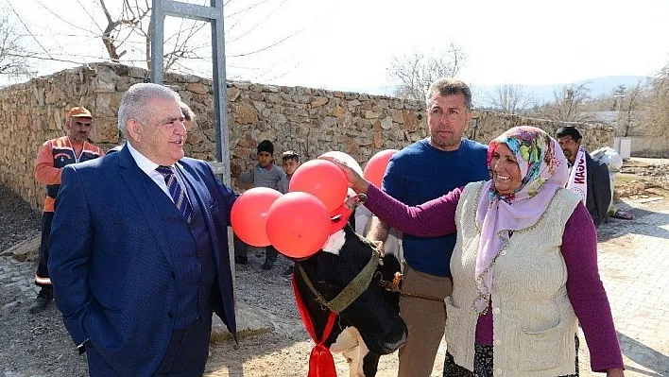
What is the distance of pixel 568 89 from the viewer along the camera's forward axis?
45.6 meters

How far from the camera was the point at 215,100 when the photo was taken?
3.71 m

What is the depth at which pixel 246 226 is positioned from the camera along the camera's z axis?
213cm

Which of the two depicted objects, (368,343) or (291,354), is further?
(291,354)

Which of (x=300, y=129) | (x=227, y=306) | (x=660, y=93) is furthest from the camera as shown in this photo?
(x=660, y=93)

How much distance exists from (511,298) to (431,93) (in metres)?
1.15

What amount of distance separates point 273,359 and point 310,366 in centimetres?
170

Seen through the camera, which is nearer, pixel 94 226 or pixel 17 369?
pixel 94 226

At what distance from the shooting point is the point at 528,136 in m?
1.90

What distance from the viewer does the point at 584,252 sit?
174cm

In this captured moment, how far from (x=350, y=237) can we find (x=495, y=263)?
0.64 meters

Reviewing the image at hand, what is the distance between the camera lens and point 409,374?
2459 mm

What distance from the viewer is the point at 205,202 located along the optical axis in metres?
2.07

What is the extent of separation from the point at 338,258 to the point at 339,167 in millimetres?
406

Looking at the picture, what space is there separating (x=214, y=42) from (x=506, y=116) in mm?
8865

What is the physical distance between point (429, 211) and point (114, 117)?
13.3 ft

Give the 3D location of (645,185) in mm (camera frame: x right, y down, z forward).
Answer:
(9954, -91, 15750)

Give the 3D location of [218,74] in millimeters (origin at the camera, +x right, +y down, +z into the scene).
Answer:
(-861, -850, 3664)

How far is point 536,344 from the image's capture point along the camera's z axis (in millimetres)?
1815

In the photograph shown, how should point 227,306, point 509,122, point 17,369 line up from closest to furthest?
point 227,306 < point 17,369 < point 509,122

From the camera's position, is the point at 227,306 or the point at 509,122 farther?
the point at 509,122

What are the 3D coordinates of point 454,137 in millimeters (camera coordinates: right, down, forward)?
(596, -252, 2438)

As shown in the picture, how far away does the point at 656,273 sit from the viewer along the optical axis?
6.70 m
